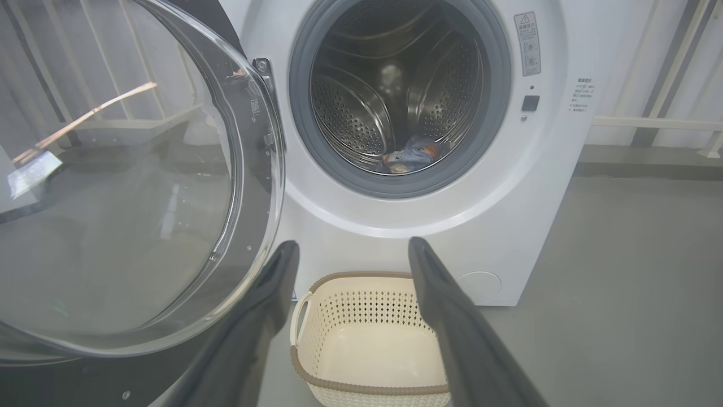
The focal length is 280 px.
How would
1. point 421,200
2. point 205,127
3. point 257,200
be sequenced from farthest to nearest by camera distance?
point 421,200 > point 257,200 > point 205,127

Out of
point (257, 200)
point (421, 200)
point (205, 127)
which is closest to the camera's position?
point (205, 127)

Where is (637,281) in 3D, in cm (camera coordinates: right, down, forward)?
(67.5, 20.4, 64.2)

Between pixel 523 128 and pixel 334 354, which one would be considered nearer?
pixel 523 128

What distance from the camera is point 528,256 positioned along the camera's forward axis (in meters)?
0.510

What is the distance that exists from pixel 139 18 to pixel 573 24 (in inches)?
18.04

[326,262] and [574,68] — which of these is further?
[326,262]

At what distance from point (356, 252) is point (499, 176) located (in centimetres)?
28.9

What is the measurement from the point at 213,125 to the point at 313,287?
1.098ft

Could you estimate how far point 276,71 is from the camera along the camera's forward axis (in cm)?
39.0

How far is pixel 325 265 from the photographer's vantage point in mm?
559

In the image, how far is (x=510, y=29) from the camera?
34.7 centimetres

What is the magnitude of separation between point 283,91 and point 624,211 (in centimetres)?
114.3

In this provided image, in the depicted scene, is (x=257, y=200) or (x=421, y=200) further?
(x=421, y=200)

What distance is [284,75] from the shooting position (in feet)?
1.291

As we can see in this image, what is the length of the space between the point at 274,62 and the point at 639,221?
1.158m

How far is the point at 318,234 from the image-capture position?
0.519m

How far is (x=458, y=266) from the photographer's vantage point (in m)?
0.532

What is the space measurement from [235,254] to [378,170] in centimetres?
28.1

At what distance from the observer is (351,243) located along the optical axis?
52.5cm

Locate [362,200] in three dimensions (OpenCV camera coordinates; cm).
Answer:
(0.2, 0.7, 49.6)

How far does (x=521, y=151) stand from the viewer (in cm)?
42.7

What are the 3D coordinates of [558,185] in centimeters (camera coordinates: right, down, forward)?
(31.6, -2.0, 43.5)
